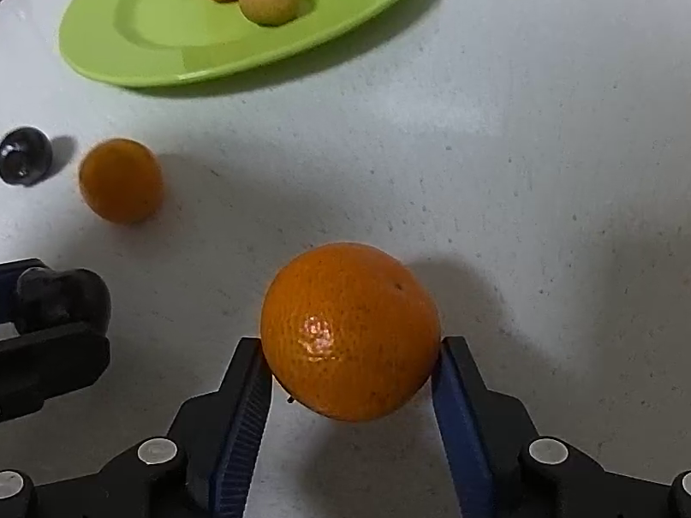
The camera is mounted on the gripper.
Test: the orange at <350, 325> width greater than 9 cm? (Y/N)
N
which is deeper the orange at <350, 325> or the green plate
Of the orange at <350, 325> and the green plate, the one farther from the camera is the green plate.
